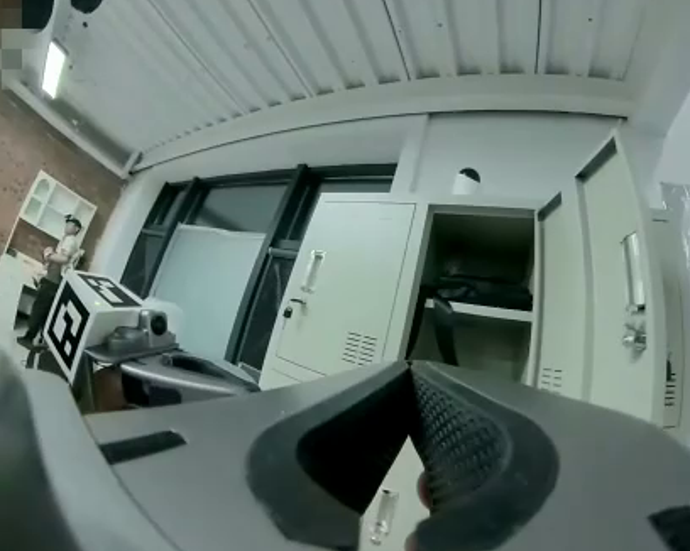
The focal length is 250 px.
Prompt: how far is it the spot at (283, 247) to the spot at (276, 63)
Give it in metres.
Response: 1.236

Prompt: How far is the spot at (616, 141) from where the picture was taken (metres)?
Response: 0.187

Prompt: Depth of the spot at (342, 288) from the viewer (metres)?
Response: 0.595

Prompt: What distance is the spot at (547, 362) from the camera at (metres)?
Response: 0.336

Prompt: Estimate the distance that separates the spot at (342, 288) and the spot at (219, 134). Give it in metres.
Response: 2.384

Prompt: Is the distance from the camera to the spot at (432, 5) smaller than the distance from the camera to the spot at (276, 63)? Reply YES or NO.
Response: YES.

